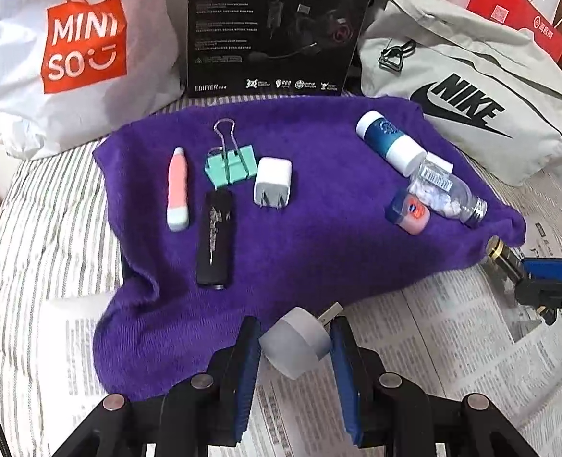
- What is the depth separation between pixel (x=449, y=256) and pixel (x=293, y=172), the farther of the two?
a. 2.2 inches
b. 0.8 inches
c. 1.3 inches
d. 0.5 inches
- a
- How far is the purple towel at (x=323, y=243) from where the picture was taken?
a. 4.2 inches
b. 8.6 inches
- b
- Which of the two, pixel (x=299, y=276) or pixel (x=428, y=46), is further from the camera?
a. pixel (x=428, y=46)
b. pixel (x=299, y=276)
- a
